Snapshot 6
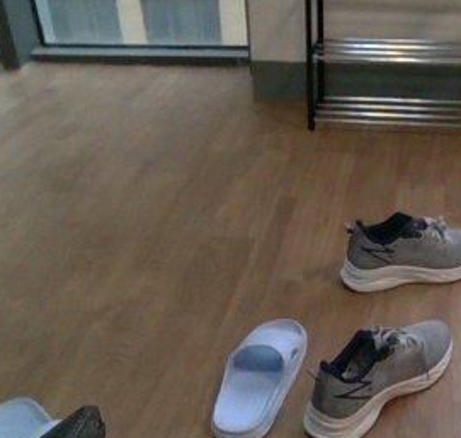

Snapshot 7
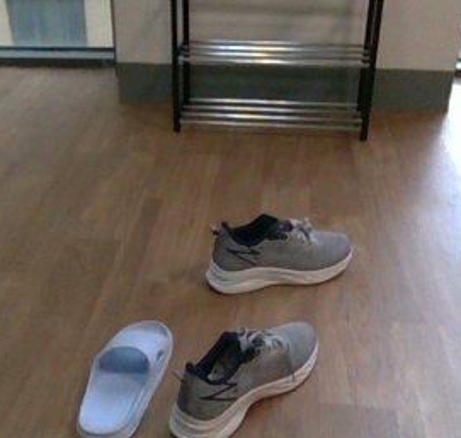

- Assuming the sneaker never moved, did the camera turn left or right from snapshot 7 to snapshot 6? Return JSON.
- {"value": "left"}
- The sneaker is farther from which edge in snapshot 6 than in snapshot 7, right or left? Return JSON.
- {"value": "left"}
